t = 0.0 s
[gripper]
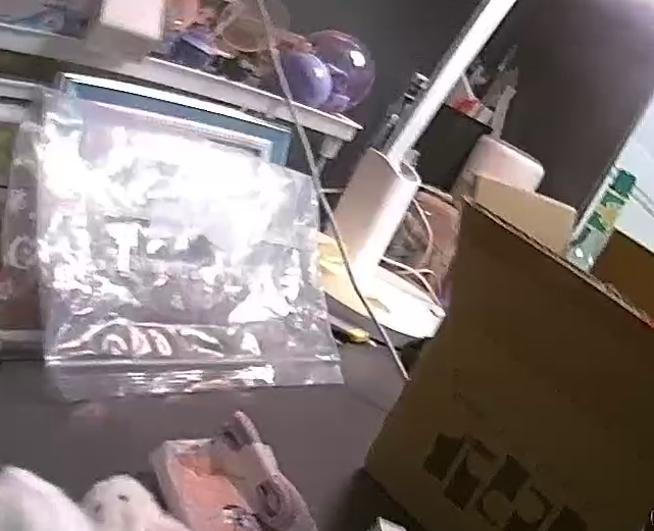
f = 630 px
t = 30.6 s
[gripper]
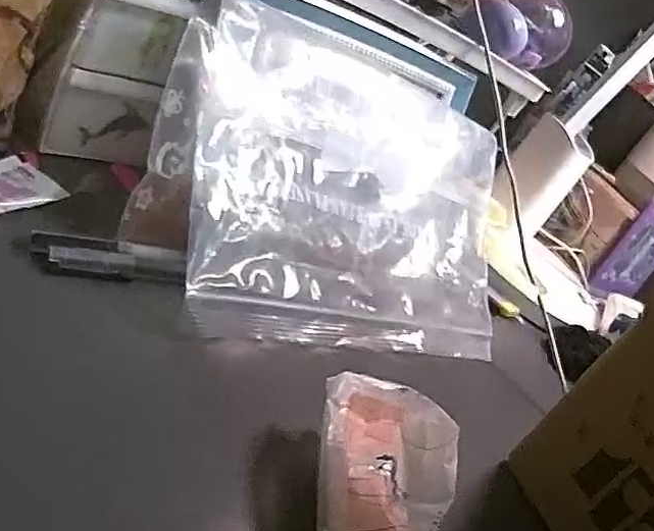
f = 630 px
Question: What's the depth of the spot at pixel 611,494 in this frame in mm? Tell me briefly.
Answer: 256 millimetres, roughly.

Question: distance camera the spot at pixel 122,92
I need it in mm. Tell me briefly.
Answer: Roughly 334 millimetres from the viewpoint.

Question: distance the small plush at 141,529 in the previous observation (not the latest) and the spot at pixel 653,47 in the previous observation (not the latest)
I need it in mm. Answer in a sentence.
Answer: I get 772 millimetres.

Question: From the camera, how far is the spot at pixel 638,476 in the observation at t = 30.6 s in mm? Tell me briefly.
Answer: 247 millimetres.

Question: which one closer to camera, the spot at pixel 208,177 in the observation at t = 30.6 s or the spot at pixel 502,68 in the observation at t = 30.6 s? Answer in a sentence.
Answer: The spot at pixel 208,177 in the observation at t = 30.6 s is closer.

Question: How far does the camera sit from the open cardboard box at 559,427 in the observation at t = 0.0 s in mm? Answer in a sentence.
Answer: It's 264 millimetres away.

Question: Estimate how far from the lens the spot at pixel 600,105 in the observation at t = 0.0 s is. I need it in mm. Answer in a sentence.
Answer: It's 730 millimetres away.

